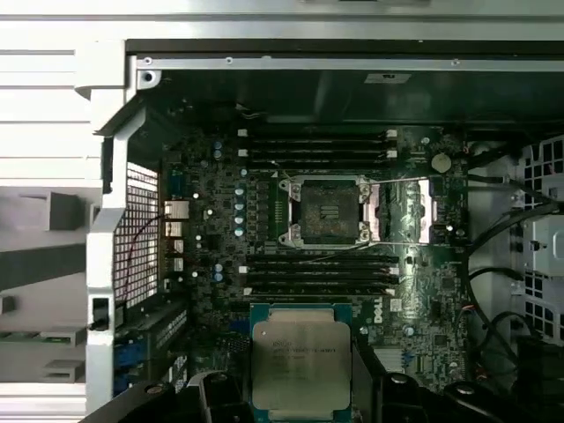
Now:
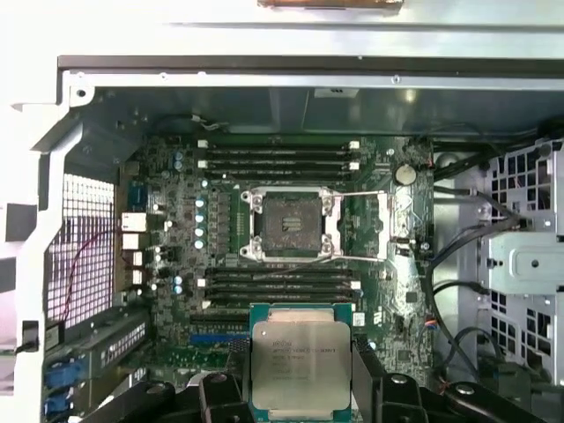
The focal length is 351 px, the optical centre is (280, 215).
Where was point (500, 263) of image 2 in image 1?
[543, 245]
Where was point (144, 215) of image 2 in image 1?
[186, 203]
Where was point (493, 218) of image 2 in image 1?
[526, 205]
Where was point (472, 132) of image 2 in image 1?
[508, 120]
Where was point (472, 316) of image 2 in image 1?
[506, 302]
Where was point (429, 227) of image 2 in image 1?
[464, 214]
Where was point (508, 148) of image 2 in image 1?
[543, 136]
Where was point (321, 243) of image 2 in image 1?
[358, 230]
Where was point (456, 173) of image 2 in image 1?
[489, 161]
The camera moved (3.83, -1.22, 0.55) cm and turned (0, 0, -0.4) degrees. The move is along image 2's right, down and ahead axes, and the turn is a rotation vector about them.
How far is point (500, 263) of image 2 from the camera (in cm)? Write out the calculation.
Same point in image 1: (543, 245)
Lens distortion: small
With the camera's turn undone = (543, 245) rotated by (0, 0, 0.4) degrees = (543, 247)
Shift in x = 543 − 500 = 43 px
Pixels from centre = 543 − 280 = 263 px
Depth = (focal length × move right − pixels from centre × move ahead) ÷ shift = (351 × 3.83 − 263 × 0.55) ÷ 43 = (1344.33 − 144.65) ÷ 43 = 1199.68 ÷ 43 = 27.9 cm
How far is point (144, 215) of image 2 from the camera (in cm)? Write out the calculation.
Same point in image 1: (186, 203)
Lens distortion: small
With the camera's turn undone = (186, 203) rotated by (0, 0, 0.4) degrees = (186, 202)
Shift in x = 186 − 144 = 42 px
Pixels from centre = 186 − 280 = -94 px
Depth = (focal length × move right − pixels from centre × move ahead) ÷ shift = (351 × 3.83 − (-94) × 0.55) ÷ 42 = (1344.33 − (-51.7)) ÷ 42 = 1396.03 ÷ 42 = 33.2 cm
